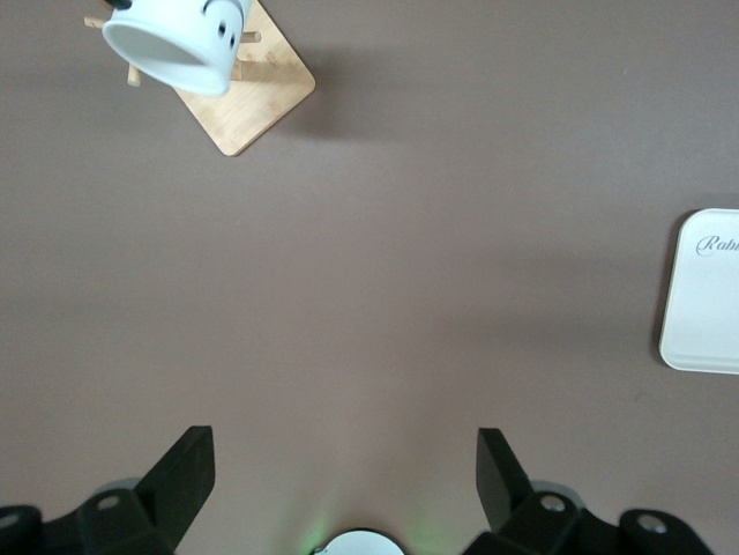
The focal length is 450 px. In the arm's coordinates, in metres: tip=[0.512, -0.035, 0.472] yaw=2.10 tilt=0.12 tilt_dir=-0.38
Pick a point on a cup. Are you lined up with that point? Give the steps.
Cup: pixel (183, 43)
Spot straight below the gripper: (397, 271)
Gap right in the image ≈ -0.140 m
Gap up in the image ≈ 0.209 m
Image right, in the arm's axes = (cos(yaw), sin(yaw)) = (cos(2.10), sin(2.10)) = (-0.505, 0.863)
Image up, in the arm's axes = (-sin(yaw), cos(yaw)) = (-0.863, -0.505)
Move = gap right × image right + gap up × image up = -0.140 × (-0.505, 0.863) + 0.209 × (-0.863, -0.505) = (-0.110, -0.226) m
Goal = tip + move = (0.512, -0.035) + (-0.110, -0.226) = (0.402, -0.261) m
Distance to move = √((-0.110)² + (-0.226)²) = 0.251 m
Lined up (within 0.02 m)? 0.251 ≥ 0.02, so no
